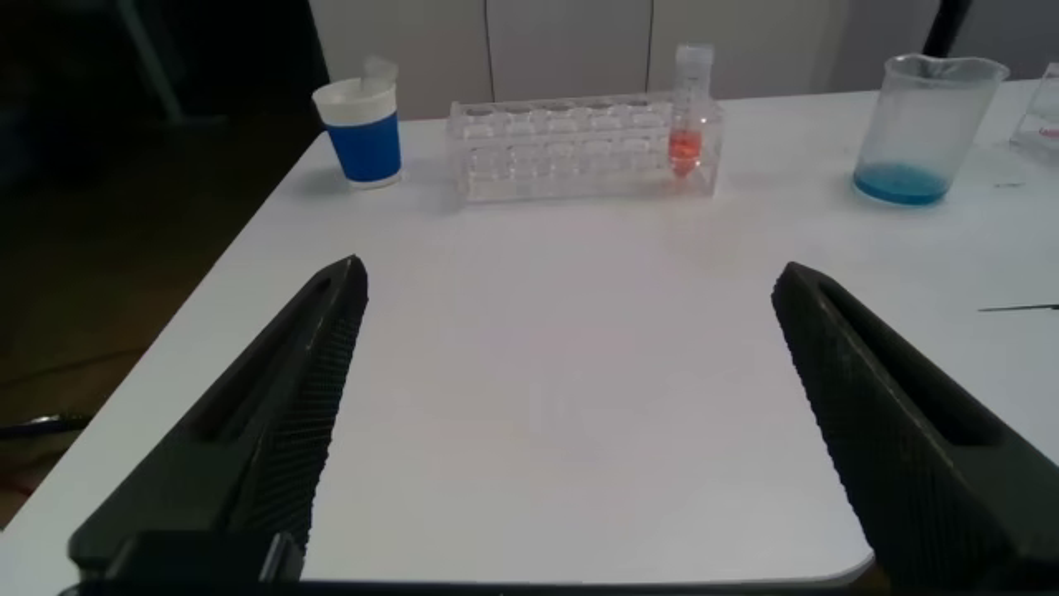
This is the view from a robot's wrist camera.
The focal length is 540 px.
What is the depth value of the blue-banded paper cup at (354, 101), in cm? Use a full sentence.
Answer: The blue-banded paper cup at (354, 101) sits 48.2 cm from the camera.
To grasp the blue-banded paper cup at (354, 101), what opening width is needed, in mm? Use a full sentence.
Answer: The real width of the blue-banded paper cup at (354, 101) is roughly 63 mm.
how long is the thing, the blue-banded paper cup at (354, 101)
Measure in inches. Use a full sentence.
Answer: Judging from the image, the blue-banded paper cup at (354, 101) is about 4.3 in long.
